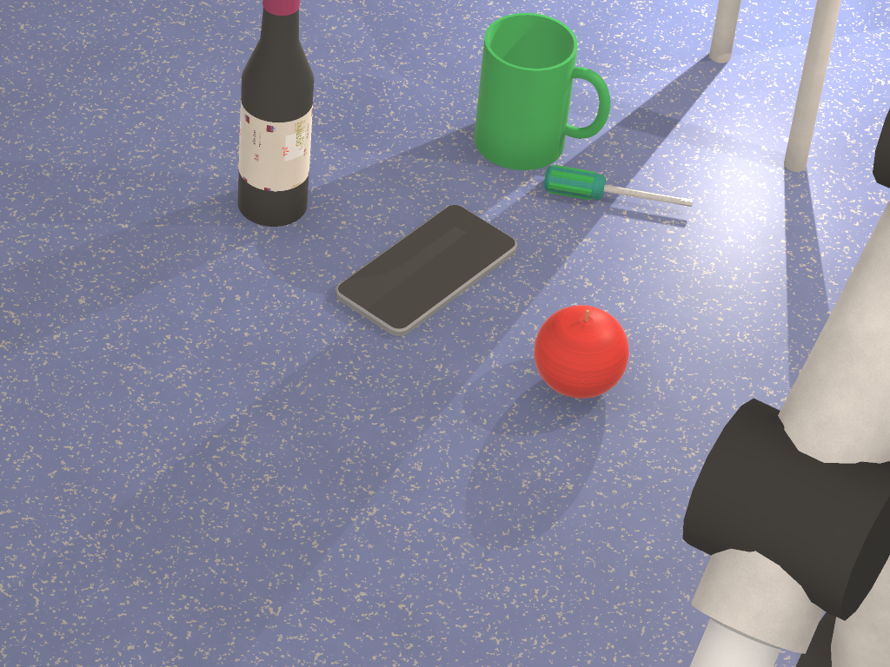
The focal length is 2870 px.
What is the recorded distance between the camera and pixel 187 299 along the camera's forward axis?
2.370 metres

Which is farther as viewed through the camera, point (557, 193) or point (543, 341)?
point (557, 193)

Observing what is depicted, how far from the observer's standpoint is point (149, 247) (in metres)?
2.412

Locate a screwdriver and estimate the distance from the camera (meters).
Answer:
(594,186), 2.482 meters

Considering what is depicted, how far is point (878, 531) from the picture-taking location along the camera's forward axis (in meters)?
1.509

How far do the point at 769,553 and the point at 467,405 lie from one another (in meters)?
0.810

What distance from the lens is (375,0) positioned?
268.3 cm

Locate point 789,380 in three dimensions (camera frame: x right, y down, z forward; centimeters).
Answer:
(28.3, 3.9, 235.3)

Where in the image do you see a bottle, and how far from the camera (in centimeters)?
(275, 121), 236.2 centimeters

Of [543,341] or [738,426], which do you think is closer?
[738,426]

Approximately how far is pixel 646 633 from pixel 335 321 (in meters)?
0.401

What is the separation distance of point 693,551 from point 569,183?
41.4 centimetres

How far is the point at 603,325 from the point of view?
2284mm

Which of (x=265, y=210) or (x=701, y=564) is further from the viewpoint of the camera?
(x=265, y=210)

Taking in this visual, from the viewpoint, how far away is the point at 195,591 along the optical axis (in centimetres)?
214.1

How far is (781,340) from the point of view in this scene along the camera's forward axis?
238.8 cm

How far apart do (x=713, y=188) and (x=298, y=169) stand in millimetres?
377

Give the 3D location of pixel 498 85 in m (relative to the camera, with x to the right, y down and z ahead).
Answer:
(0.046, -0.214, 2.467)

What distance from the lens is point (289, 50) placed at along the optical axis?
233.3 centimetres
